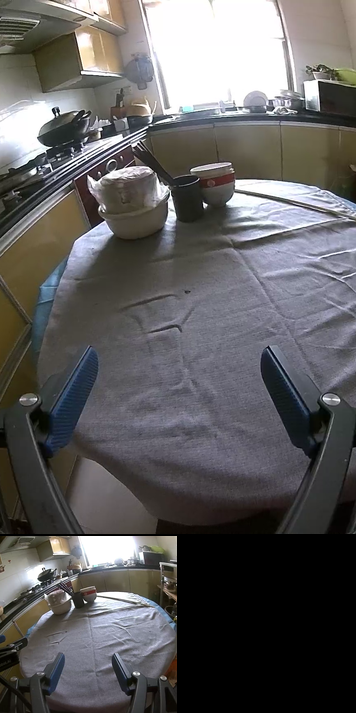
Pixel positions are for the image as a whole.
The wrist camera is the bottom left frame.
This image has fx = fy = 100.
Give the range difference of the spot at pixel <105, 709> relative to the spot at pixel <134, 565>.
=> Around -1138 millimetres, I think.
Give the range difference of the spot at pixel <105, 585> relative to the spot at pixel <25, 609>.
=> Around 914 millimetres, I think.
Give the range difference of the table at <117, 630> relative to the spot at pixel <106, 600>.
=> Around -278 millimetres, I think.
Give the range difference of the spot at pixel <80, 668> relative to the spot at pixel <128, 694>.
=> Around 237 millimetres, I think.
